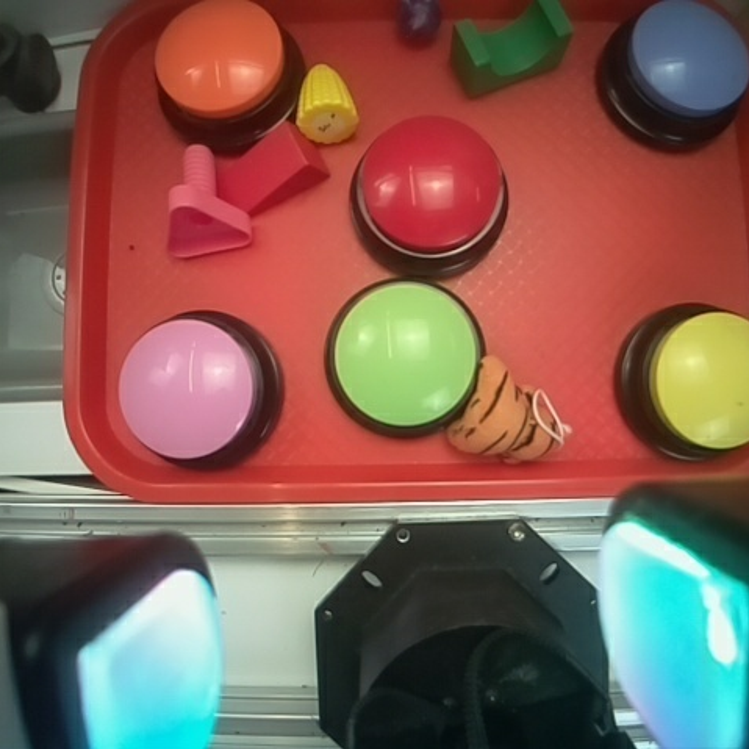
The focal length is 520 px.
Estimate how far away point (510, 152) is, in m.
0.30
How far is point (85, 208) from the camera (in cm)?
27.6
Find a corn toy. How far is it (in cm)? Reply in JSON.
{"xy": [326, 103], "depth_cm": 26.3}
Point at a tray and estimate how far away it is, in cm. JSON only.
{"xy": [565, 266], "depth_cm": 29.3}
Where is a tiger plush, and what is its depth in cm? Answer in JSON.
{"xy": [498, 413], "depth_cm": 25.1}
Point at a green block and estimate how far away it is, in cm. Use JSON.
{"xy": [510, 43], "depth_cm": 28.4}
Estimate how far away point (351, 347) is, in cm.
25.8
